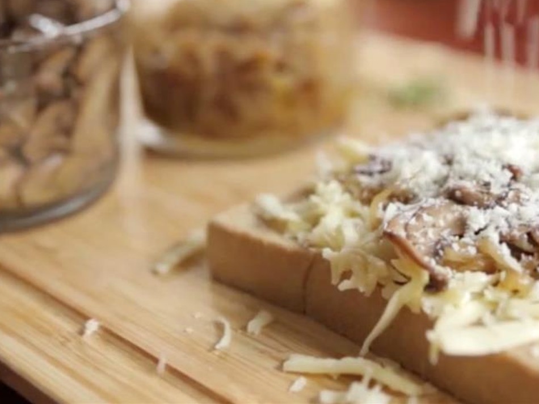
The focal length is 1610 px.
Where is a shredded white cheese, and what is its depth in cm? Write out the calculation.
Position in the image: (353, 370)
Edges: (287, 358), (423, 387)
Span in pixels = √((423 − 287)² + (387 − 358)²) = 139 px
Actual span ≈ 3.0 cm
Depth = focal length × actual span / span in pixels = 1610 × 3.0 / 139 = 34.7 cm
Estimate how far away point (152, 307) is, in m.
0.38
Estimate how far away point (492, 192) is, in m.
0.36
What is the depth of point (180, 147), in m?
0.47
